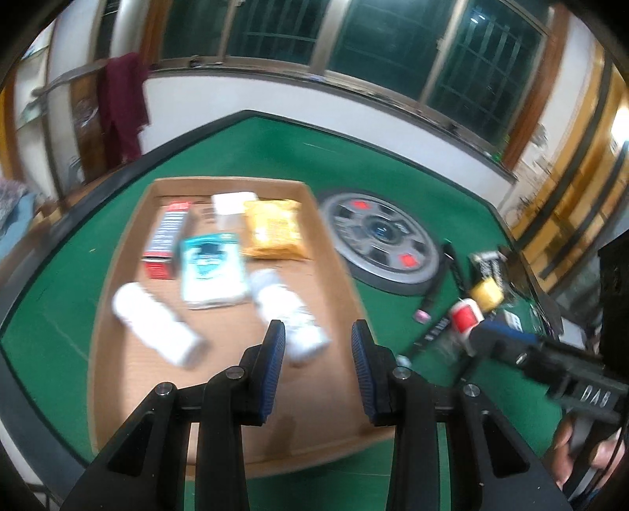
Query: Which one is less deep in the scene, the point at 231,314 or the point at 392,214?
Result: point at 231,314
Query: Which one is less deep in the scene, the point at 480,93 or the tissue pack at 212,271?
Result: tissue pack at 212,271
Query: Which one is less deep in the scene, the point at 252,399 or the point at 277,164?
Result: point at 252,399
Query: Which one is less deep in the scene, the point at 396,385 or the point at 295,113?
Result: point at 396,385
